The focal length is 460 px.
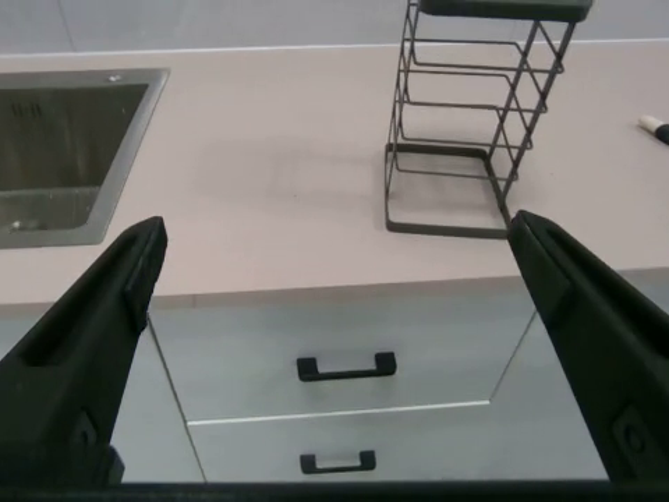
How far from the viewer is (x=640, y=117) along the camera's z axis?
2.004ft

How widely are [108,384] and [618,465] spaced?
103mm

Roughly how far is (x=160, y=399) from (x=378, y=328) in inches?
9.10

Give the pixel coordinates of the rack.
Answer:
[466,105]

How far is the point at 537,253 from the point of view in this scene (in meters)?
0.12

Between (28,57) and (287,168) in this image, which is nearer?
(287,168)

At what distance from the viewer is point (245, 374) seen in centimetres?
43.6

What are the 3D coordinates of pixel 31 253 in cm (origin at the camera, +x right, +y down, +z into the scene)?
(-26.1, 0.2, 37.5)

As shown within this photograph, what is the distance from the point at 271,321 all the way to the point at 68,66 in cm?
60.1

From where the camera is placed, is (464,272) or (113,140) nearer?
(464,272)

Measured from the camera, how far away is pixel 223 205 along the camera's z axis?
0.44 m

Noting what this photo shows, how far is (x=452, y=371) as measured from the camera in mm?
483

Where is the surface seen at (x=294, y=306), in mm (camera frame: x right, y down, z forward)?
(-34, 47, 379)

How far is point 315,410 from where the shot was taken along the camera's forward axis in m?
0.51

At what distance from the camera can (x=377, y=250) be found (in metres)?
0.40

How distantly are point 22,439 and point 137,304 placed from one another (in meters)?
0.04

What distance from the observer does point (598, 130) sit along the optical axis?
0.60 meters
